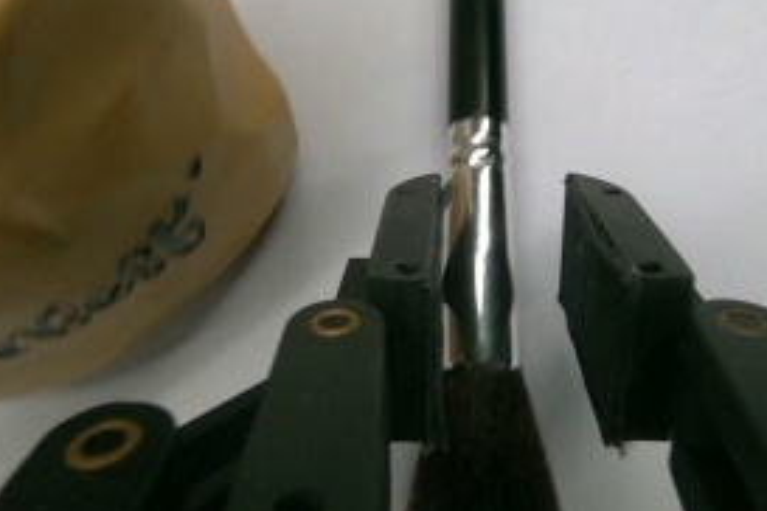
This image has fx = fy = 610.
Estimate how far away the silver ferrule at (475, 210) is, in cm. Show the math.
Real size: about 4.0 cm
Opposite edges: (472, 119), (481, 365)
Size in pixels = sqrt((481 - 472)^2 + (365 - 119)^2) = 246 px
Distance = focal length * real size / size in pixels = 610 * 4.0 / 246 = 9.9 cm
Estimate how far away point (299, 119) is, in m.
0.130
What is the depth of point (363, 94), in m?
0.131
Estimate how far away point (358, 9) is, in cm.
13.8
